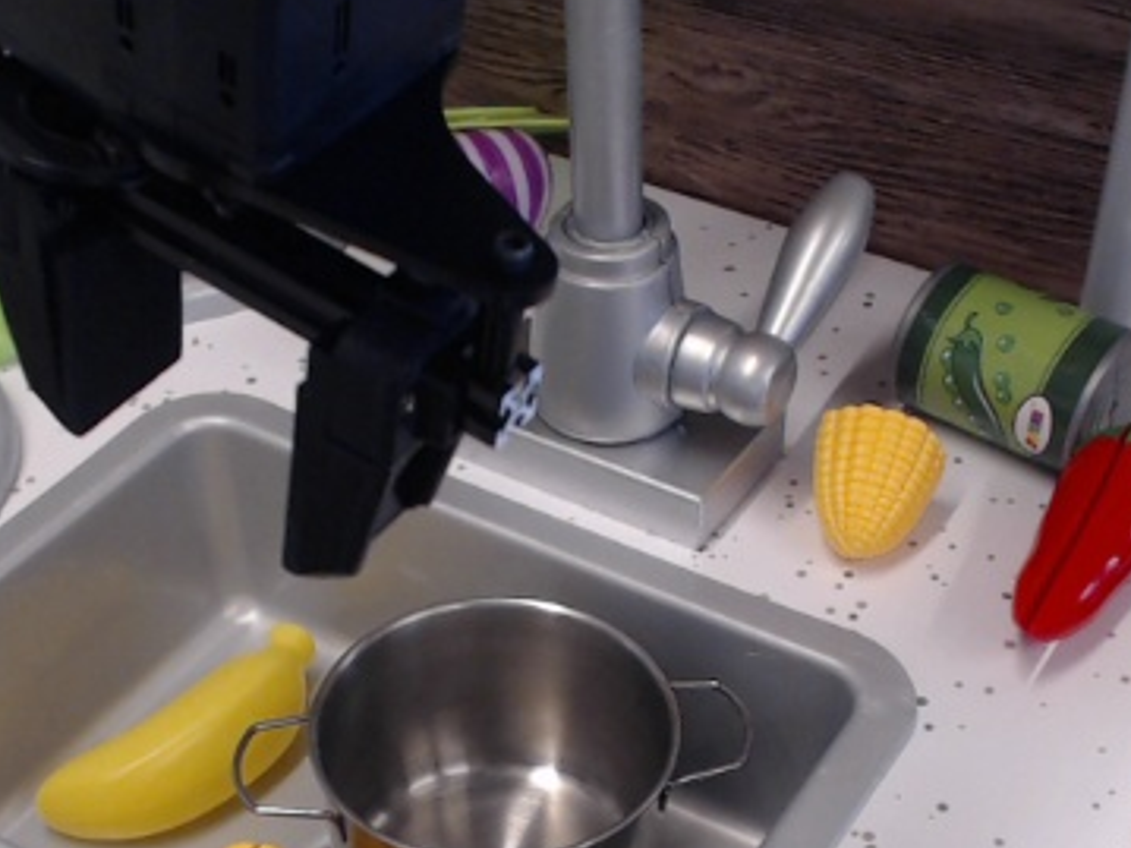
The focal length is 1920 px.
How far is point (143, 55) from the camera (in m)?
0.247
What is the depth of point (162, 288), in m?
0.312
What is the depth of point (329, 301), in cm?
26.7
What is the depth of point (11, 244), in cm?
28.2
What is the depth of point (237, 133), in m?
0.247
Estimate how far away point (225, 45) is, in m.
0.239
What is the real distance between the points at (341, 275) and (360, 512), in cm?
3.4
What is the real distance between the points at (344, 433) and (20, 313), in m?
0.062
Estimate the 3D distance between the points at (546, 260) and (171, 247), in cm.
6.2
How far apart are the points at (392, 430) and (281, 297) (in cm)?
2.6
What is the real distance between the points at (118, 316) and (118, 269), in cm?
0.9
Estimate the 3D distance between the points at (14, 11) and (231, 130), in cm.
4.6
